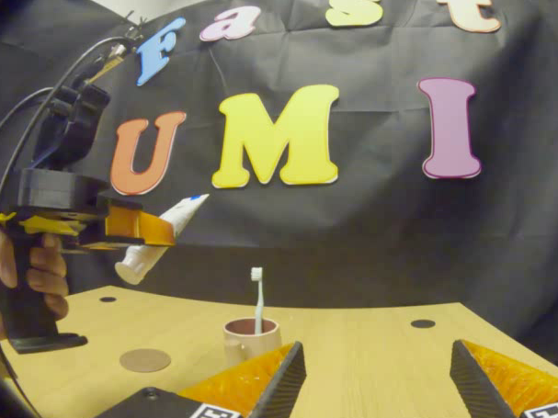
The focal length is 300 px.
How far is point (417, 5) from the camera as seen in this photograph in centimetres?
71.2

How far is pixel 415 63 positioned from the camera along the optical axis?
68.6cm

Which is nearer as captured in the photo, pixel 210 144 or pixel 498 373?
pixel 498 373

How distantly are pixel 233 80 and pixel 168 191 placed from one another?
0.44 metres

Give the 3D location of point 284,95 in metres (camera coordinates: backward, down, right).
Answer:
(-0.806, -0.374, -0.005)

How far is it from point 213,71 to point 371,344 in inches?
39.28

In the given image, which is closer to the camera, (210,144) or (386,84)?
(386,84)

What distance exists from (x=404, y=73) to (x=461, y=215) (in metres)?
0.48

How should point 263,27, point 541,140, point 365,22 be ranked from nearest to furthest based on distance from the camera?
1. point 541,140
2. point 365,22
3. point 263,27

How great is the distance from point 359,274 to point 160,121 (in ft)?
2.76

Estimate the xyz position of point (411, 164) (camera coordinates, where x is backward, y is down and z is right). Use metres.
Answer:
(-0.648, -0.125, 0.313)

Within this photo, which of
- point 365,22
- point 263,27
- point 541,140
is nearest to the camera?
point 541,140

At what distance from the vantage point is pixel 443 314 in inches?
20.88

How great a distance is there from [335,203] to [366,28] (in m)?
0.67

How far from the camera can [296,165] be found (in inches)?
29.70

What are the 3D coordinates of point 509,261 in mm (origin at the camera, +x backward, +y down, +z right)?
(-558, 153, 568)

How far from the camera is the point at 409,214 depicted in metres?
0.65

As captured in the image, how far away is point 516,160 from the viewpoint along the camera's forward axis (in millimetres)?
559

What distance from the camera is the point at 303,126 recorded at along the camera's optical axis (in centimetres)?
76.7

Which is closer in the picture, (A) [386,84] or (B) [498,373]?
(B) [498,373]

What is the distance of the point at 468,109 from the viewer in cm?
60.2

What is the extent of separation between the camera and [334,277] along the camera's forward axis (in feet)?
2.32

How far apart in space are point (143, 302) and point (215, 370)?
0.44 meters
